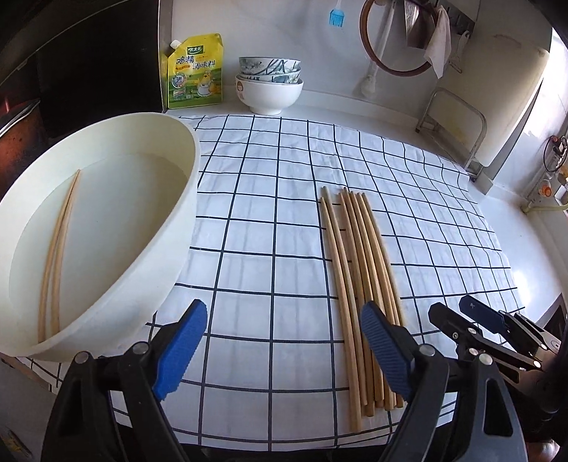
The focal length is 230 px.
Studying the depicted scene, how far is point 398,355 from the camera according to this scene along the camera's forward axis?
69 mm

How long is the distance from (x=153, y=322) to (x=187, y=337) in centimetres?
9.2

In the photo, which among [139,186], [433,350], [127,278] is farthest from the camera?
[139,186]

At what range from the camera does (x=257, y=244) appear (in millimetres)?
214

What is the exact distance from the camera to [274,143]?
0.34 metres

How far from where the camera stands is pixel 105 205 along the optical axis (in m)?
0.19

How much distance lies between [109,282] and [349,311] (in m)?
0.20

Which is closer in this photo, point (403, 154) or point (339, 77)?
point (403, 154)

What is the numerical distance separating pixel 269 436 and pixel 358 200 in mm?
262

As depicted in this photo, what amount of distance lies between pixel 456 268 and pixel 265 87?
16.21 inches

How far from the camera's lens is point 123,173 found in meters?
0.22

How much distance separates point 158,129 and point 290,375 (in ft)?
0.92

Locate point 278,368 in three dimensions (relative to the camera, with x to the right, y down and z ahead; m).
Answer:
(-0.004, 0.099, 0.143)

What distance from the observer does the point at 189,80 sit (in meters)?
0.39

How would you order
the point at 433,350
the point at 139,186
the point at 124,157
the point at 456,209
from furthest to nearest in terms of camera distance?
the point at 456,209 → the point at 124,157 → the point at 139,186 → the point at 433,350

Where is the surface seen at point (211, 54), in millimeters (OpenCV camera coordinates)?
(-156, -388, 371)

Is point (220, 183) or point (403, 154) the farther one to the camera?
point (403, 154)

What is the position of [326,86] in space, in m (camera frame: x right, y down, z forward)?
(0.102, -0.354, 0.471)

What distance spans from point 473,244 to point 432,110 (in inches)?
16.96

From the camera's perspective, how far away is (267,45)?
382mm

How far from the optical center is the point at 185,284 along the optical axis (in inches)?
6.93

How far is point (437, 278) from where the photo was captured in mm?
216

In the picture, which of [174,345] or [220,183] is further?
[220,183]
